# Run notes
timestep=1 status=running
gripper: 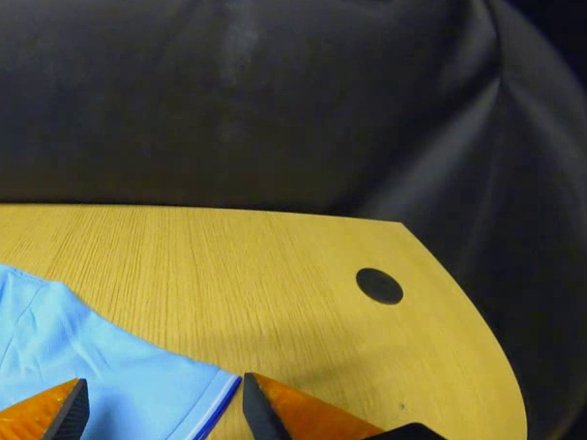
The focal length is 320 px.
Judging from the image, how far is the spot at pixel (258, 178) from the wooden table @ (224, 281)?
approx. 15.8cm

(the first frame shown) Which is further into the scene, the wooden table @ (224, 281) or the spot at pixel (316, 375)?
the wooden table @ (224, 281)

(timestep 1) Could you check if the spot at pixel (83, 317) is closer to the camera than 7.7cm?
no

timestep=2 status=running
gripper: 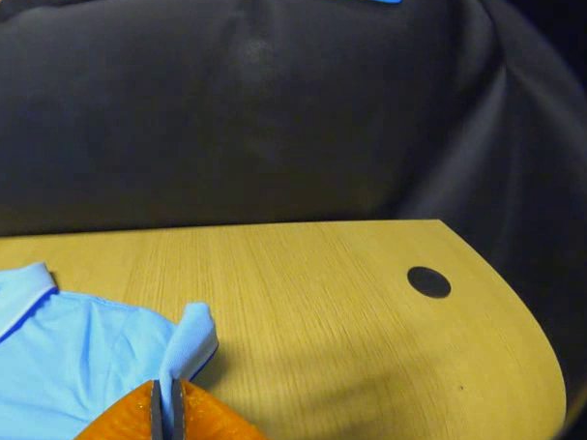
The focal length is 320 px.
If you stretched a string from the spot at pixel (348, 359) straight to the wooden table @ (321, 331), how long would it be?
approx. 3.7cm

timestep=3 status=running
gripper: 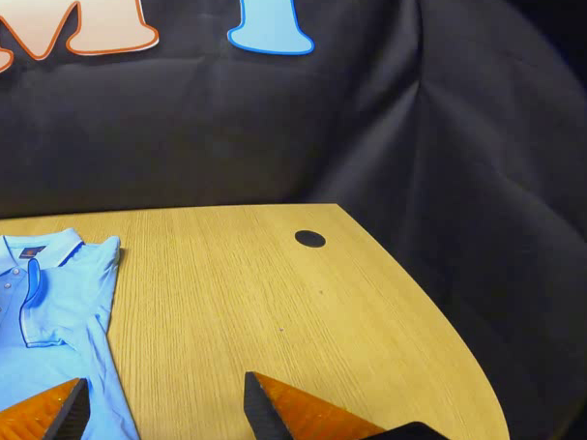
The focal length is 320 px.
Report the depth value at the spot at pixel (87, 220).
approx. 46.6cm

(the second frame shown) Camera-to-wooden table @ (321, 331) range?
approx. 23.9cm

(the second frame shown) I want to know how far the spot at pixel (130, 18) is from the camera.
approx. 20.8cm

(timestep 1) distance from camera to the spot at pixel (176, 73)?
approx. 24.7cm

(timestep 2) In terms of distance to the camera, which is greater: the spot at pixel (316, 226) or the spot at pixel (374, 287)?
the spot at pixel (316, 226)

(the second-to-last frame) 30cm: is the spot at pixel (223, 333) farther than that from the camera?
no

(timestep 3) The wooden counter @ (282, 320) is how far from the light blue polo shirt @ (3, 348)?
approx. 33.4cm

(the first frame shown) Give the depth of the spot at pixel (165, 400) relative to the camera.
approx. 13.3cm

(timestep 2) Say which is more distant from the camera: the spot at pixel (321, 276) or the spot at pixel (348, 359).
the spot at pixel (321, 276)

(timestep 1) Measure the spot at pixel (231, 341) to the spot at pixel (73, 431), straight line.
approx. 12.5cm

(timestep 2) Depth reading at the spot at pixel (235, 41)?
approx. 25.9cm

